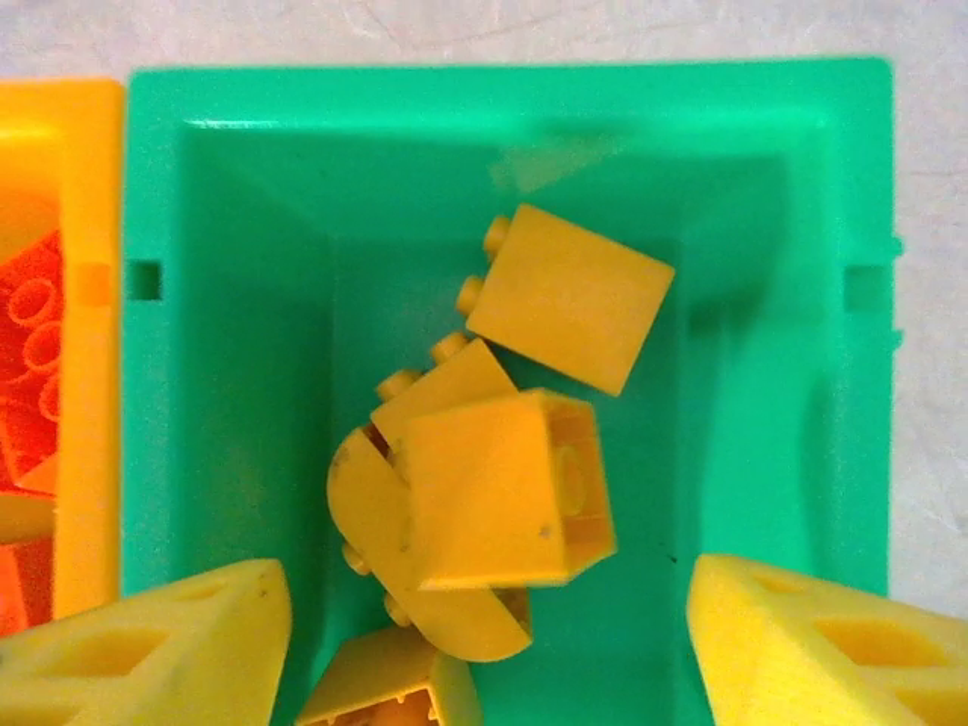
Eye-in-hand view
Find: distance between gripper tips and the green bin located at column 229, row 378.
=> 6.0 cm
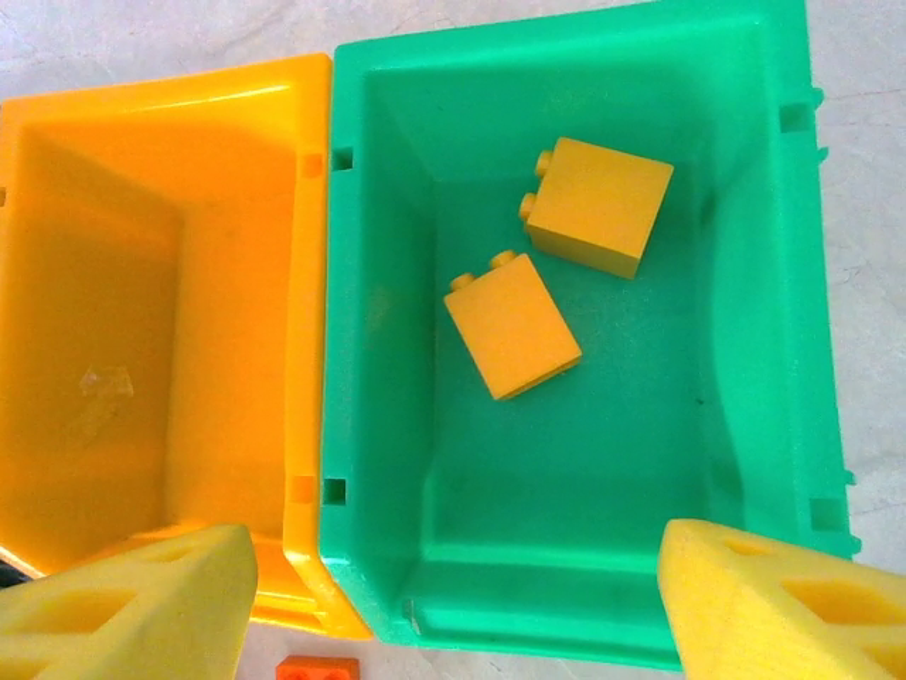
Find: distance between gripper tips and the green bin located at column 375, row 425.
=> 6.9 cm
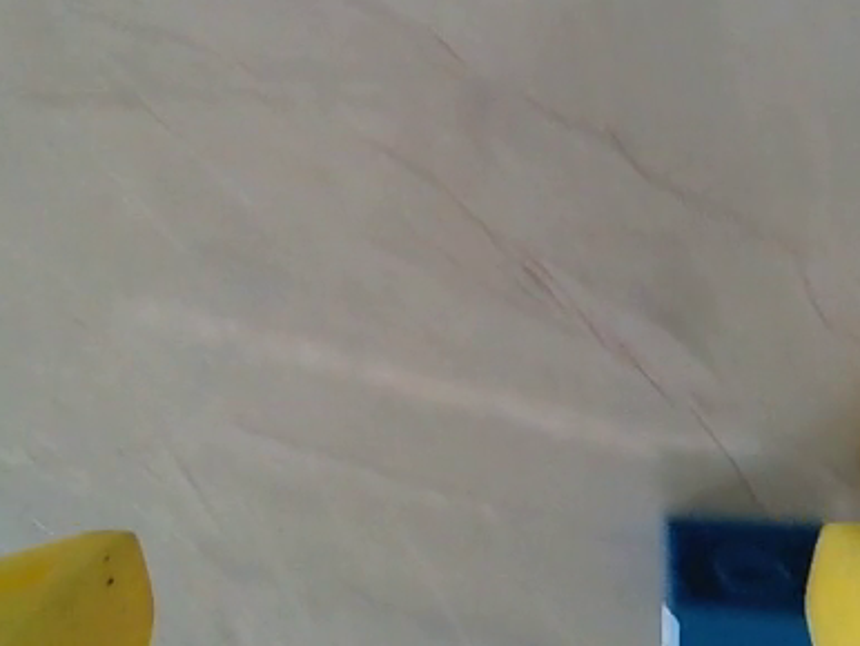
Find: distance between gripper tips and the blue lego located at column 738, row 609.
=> 8.2 cm
